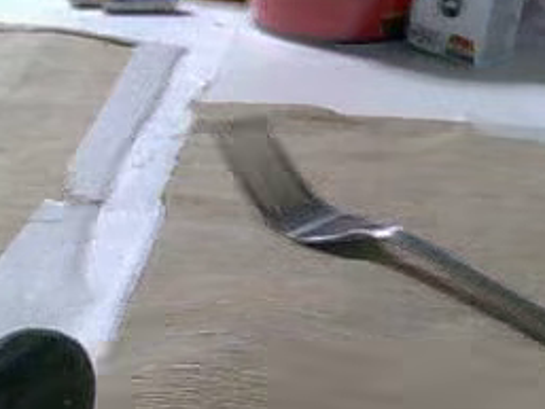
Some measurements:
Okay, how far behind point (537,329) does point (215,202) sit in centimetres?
6.4 cm.

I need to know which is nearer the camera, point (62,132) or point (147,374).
Point (147,374).

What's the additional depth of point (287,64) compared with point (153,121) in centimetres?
7.8 cm.

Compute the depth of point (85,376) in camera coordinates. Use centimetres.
10.5 cm.

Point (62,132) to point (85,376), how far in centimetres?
26.0 cm.

